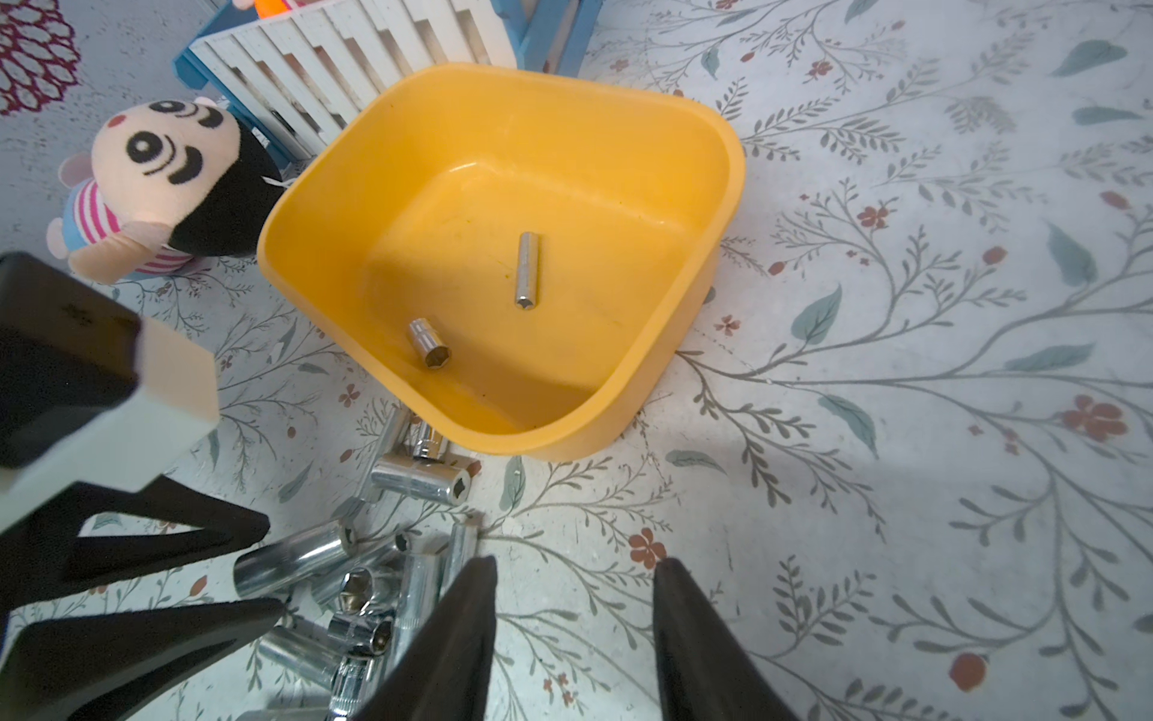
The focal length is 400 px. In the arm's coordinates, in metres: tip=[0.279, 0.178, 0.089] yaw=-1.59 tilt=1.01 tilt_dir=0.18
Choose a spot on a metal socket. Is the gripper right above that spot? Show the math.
Metal socket: at (434, 354)
Where the gripper would land: (631, 590)
Error right in the picture ≈ -0.101 m
Error up in the picture ≈ 0.108 m
Picture right, in the arm's axes = (cos(yaw), sin(yaw)) = (cos(-1.59), sin(-1.59)) = (-0.019, -1.000)
Picture up, in the arm's axes = (-sin(yaw), cos(yaw)) = (1.000, -0.019)
Move = error right · picture right + error up · picture up = -0.101 · (-0.019, -1.000) + 0.108 · (1.000, -0.019) = (0.110, 0.099) m
Target = tip + move = (0.279, 0.178) + (0.110, 0.099) = (0.389, 0.277) m
Length of the move = √(0.110² + 0.099²) = 0.148 m
Lined up (within 0.02 m)? 0.148 ≥ 0.02, so no
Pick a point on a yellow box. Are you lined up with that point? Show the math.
Yellow box: at (482, 154)
Where the gripper would land: (631, 590)
Error right in the picture ≈ -0.087 m
Error up in the picture ≈ 0.257 m
Picture right, in the arm's axes = (cos(yaw), sin(yaw)) = (cos(-1.59), sin(-1.59)) = (-0.019, -1.000)
Picture up, in the arm's axes = (-sin(yaw), cos(yaw)) = (1.000, -0.019)
Move = error right · picture right + error up · picture up = -0.087 · (-0.019, -1.000) + 0.257 · (1.000, -0.019) = (0.259, 0.082) m
Target = tip + move = (0.279, 0.178) + (0.259, 0.082) = (0.538, 0.260) m
Length of the move = √(0.259² + 0.082²) = 0.272 m
Lined up (within 0.02 m)? 0.272 ≥ 0.02, so no
